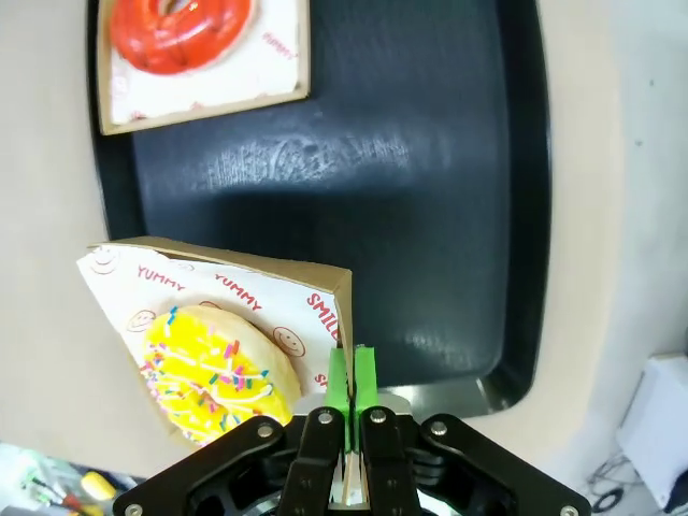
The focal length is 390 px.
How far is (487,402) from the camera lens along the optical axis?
278 mm

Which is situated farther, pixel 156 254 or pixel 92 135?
pixel 92 135

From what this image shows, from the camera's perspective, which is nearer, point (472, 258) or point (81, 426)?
point (472, 258)

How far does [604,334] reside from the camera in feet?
0.904

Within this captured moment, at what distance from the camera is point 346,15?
204 mm

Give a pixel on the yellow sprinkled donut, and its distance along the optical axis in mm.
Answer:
(220, 371), 152 mm

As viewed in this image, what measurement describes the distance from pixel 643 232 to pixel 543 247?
4.314 feet

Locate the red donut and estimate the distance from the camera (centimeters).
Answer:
(182, 27), 17.5 centimeters

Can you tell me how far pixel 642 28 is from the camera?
33.95 inches

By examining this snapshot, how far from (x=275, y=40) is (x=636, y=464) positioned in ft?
6.662

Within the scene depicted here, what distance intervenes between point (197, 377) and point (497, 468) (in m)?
0.126

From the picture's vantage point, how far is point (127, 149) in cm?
23.0

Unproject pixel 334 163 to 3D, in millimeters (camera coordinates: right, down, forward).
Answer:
(-6, -64, 235)

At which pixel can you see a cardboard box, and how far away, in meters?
(258, 288), 0.147 meters

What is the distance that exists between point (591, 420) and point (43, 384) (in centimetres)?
188.9

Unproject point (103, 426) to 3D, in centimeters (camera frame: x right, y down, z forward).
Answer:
(-24.9, 16.4, 32.7)

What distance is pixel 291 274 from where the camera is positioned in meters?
0.146

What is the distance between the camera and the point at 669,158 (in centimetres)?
101.9

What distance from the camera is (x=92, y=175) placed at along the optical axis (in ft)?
0.805

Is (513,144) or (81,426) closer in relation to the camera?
(513,144)
